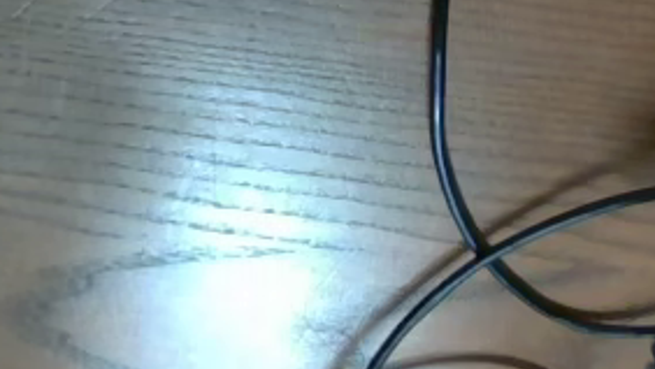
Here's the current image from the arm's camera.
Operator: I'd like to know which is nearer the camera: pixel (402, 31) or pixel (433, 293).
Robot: Pixel (402, 31)
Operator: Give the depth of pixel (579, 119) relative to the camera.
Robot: 25.1 cm
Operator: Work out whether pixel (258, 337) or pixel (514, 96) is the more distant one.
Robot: Pixel (258, 337)
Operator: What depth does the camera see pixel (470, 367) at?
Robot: 30.1 cm
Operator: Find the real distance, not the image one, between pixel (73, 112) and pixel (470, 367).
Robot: 17.9 cm
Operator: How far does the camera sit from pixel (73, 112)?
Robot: 23.1 cm
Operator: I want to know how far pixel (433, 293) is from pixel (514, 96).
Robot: 7.9 cm
